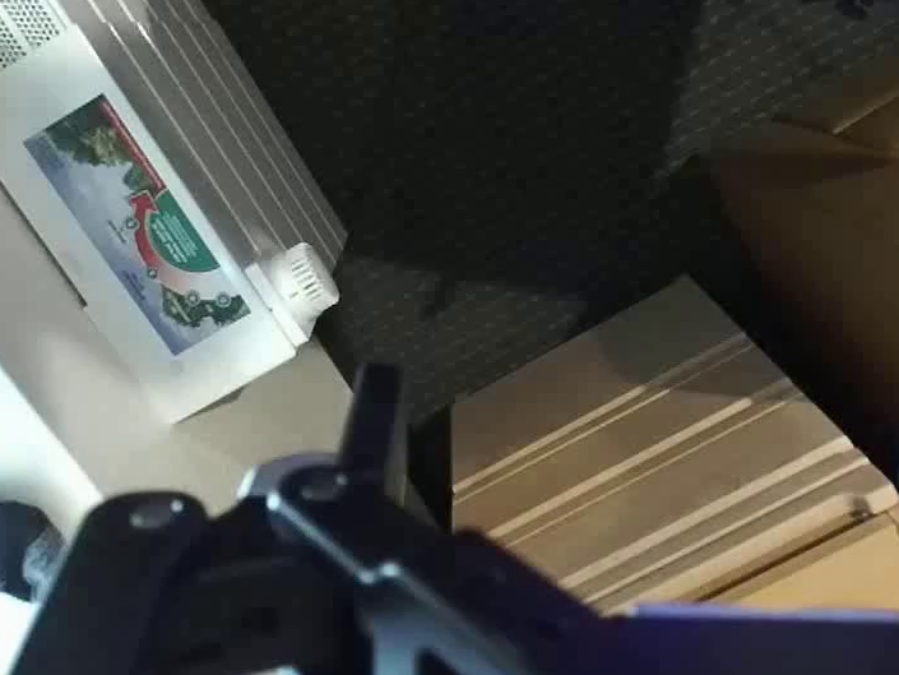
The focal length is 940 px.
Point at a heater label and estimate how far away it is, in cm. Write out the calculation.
Location: (96, 167)
Edges: (62, 118), (211, 333)
Size in the image = sqrt((211 - 62)**2 + (333 - 118)**2) = 262 px
Actual size ~ 20.4 cm
Depth = focal length * actual size / size in the image = 940 * 20.4 / 262 = 73.2 cm
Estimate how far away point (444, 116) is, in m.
1.35
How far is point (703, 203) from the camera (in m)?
1.40
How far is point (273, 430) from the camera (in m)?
1.02
